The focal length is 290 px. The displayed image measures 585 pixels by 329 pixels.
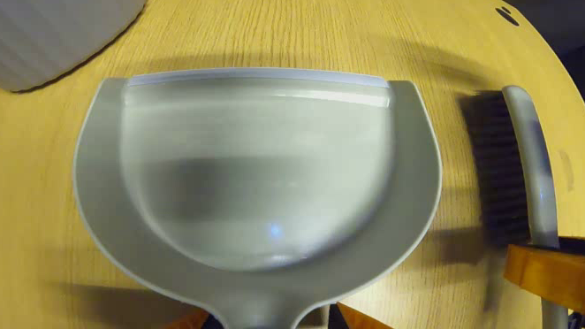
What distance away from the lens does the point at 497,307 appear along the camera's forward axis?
0.150 meters

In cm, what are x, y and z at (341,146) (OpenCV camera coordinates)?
(2.7, -1.2, 15.7)

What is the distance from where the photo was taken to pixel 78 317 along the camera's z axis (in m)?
0.111

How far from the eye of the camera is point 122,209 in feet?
0.405

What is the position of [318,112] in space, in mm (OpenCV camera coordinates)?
(15, -34, 159)

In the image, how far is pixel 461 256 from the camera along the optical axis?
15.7 cm

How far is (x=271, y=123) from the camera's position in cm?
15.4

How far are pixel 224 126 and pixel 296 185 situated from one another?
5.3cm

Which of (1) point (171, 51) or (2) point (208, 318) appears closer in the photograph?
(2) point (208, 318)

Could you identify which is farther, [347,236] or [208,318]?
[347,236]

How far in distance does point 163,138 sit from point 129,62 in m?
0.085

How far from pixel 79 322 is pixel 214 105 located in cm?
17.2

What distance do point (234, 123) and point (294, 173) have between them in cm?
4.5

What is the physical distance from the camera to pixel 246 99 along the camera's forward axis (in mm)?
154

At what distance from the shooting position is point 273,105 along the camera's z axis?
0.156 m

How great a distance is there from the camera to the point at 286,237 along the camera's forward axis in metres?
0.141

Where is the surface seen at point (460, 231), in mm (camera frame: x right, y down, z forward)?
(115, 45, 162)

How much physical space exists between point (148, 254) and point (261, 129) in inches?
3.68

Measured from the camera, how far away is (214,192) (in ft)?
0.468

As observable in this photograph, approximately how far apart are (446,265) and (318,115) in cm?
13.4
